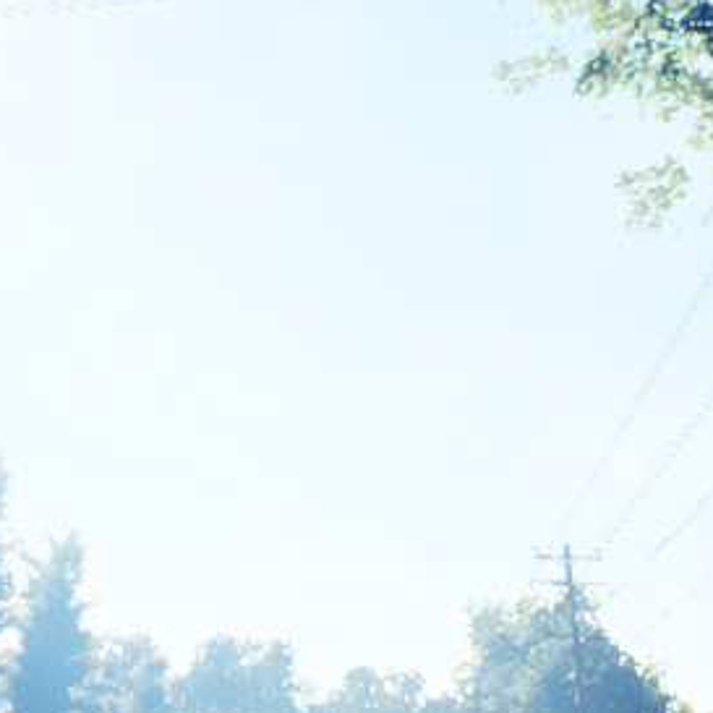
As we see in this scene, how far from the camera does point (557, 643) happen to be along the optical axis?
75.3 meters

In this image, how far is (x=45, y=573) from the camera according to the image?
2544 centimetres

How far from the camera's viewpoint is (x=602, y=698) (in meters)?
72.8

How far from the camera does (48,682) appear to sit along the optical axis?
2308cm

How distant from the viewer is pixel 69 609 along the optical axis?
24.4 meters

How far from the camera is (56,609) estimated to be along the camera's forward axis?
2459cm

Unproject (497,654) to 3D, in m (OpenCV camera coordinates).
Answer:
(12.23, 28.06, 79.64)

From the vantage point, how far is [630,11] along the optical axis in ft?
48.1

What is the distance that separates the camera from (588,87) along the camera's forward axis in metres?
17.8

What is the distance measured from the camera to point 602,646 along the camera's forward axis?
76.8 metres
